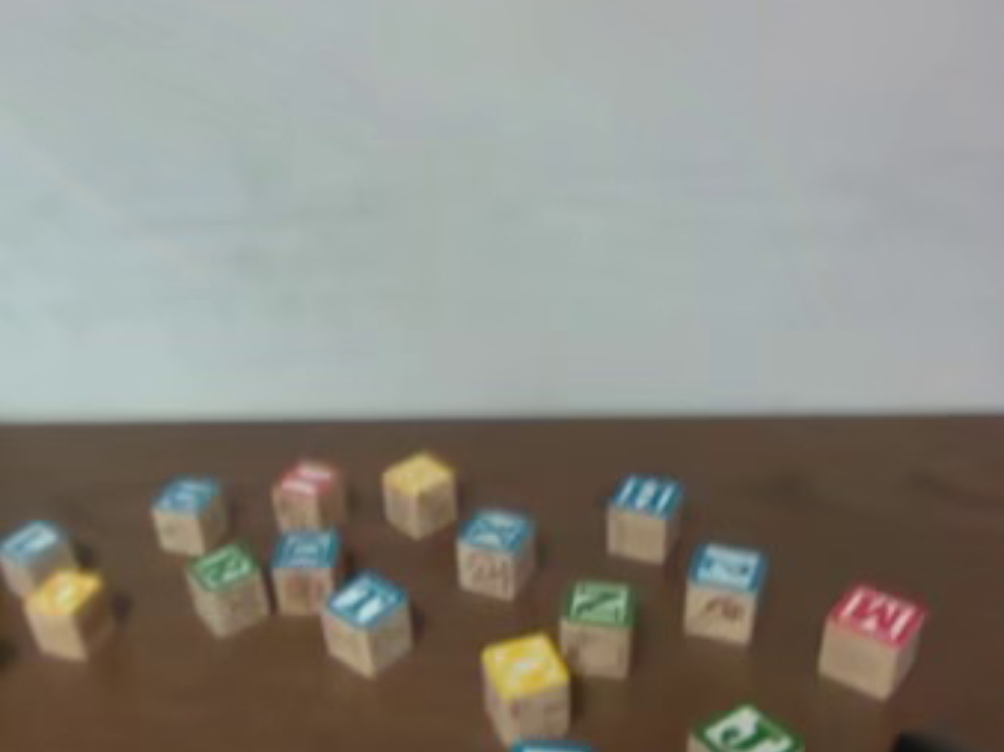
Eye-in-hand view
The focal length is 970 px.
Looking at the picture, what's the actual width of the blue-lettered cube seen at (366, 613)? A rough figure will do.
approx. 0.05 metres
Could you check which is nearer to the camera, the block seen at (744, 750) or the blue-lettered cube seen at (366, 613)?
the block
